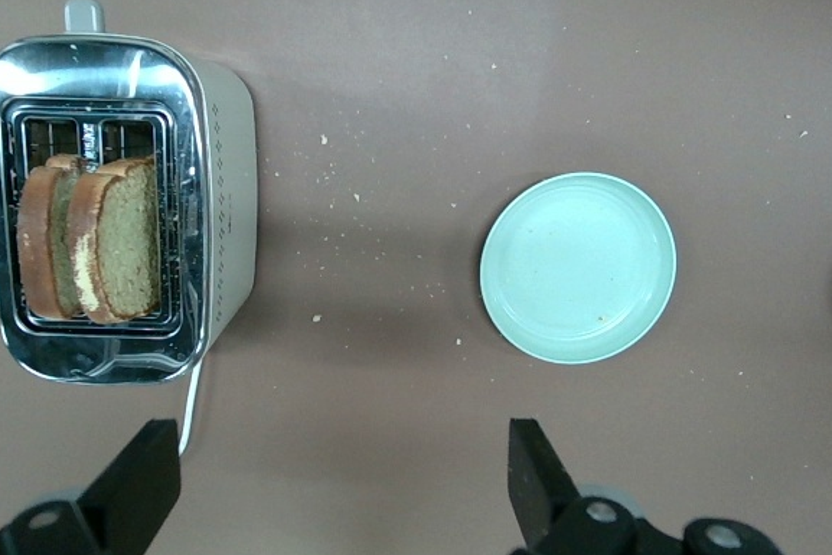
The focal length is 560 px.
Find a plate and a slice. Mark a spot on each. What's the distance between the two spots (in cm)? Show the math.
Plate: pixel (580, 257), depth ≈ 57.5 cm
Slice: pixel (114, 199), depth ≈ 34.6 cm
Difference in the image plane ≈ 37.5 cm
Depth difference = 57.5 − 34.6 = 22.9 cm
Straight-line distance = √(difference in the image plane² + depth difference²) = √(37.5² + 22.9²) = 43.9 cm
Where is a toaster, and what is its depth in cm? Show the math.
Location: (103, 97)
Edges: (112, 35), (134, 382)
Size in the image = √((134 − 112)² + (382 − 35)²) = 348 px
Physical size ≈ 24.3 cm
Depth = focal length × physical size ÷ size in the image = 560 × 24.3 ÷ 348 = 39.1 cm
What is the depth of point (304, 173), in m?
0.56
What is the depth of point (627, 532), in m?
0.10
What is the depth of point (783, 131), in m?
0.56
